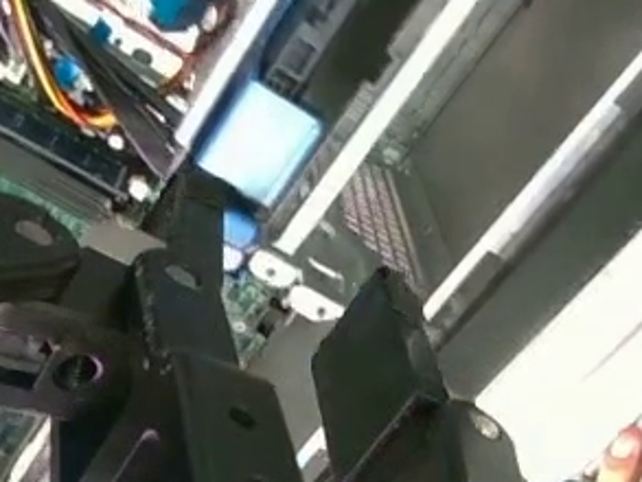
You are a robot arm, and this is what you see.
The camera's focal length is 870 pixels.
Pixel (408, 104) lies at roughly 15.1 inches from the camera.
Between pixel (47, 294) and pixel (491, 64), the more distant from the lens is pixel (491, 64).
In this photo, of pixel (38, 233) and pixel (618, 461), the one closer to the camera is pixel (38, 233).
